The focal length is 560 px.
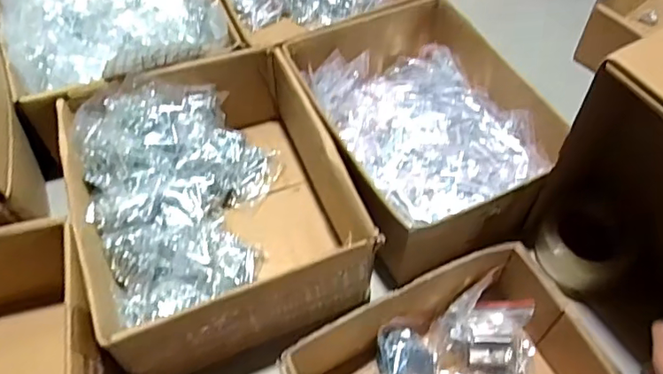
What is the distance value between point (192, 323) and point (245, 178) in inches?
9.42

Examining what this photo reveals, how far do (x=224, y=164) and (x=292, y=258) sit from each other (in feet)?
0.468

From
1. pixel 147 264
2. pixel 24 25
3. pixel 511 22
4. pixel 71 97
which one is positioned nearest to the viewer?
pixel 147 264

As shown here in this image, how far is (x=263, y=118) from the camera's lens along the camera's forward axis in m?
0.772

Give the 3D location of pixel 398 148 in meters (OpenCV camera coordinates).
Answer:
(0.088, -0.050, 0.712)

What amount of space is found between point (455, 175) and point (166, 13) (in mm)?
474

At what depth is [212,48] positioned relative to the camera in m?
0.700

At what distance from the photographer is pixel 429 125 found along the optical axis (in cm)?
72.2

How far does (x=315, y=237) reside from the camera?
668 millimetres

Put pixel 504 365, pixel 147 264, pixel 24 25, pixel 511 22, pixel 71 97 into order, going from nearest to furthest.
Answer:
pixel 504 365
pixel 147 264
pixel 71 97
pixel 24 25
pixel 511 22

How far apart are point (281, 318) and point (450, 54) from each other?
448 millimetres

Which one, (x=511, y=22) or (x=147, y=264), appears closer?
(x=147, y=264)

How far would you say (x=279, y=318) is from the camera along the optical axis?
0.571 meters

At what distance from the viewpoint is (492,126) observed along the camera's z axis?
726mm

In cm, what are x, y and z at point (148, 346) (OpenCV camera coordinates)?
(-15.7, 13.9, 51.0)

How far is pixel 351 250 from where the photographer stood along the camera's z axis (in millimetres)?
535

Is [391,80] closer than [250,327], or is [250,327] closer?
[250,327]

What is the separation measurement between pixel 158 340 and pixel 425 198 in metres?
0.330

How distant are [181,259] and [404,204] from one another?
254 millimetres

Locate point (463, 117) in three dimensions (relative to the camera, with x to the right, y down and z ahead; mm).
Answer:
(179, -94, 738)

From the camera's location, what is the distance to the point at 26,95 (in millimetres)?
661

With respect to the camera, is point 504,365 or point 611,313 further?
point 611,313

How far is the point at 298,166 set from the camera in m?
0.737
